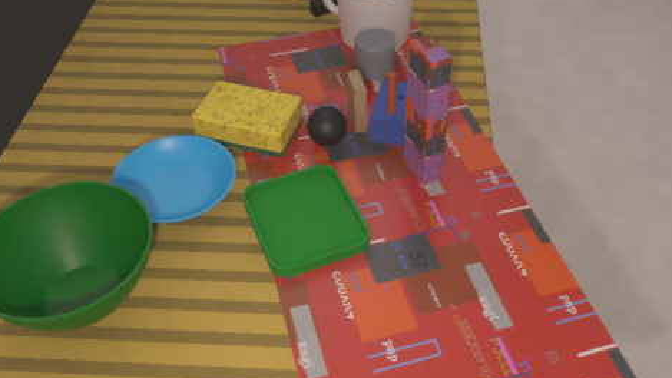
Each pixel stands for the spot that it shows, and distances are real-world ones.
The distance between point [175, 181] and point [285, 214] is 12.3 centimetres.
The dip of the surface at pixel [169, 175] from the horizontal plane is 2°.
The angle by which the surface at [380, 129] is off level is 90°.
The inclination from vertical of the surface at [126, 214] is 24°.
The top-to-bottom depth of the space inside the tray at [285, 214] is 0.9 centimetres.
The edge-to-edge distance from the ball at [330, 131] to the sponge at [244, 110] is 1.6 centimetres.
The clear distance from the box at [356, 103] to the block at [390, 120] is 0.7 centimetres.
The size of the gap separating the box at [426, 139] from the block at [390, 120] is 1.7 centimetres.
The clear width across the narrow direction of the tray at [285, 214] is 9.0 centimetres.
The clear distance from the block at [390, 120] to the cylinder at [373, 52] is 4.1 centimetres.
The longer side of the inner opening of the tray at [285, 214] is 10.6 centimetres.
